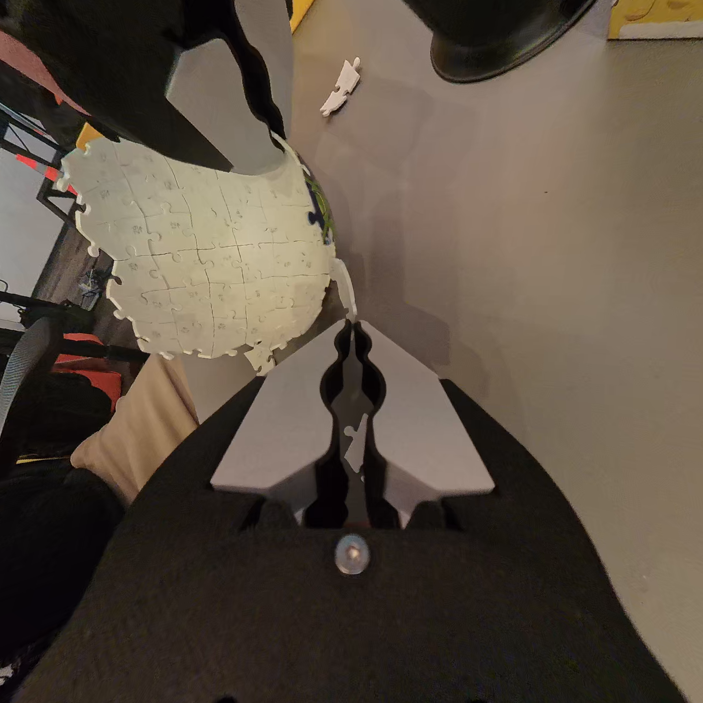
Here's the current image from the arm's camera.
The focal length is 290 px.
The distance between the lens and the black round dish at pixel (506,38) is 15cm.
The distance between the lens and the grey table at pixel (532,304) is 13cm.
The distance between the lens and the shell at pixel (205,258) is 21cm.
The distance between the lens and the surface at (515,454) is 7cm.
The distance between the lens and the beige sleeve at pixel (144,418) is 32cm.
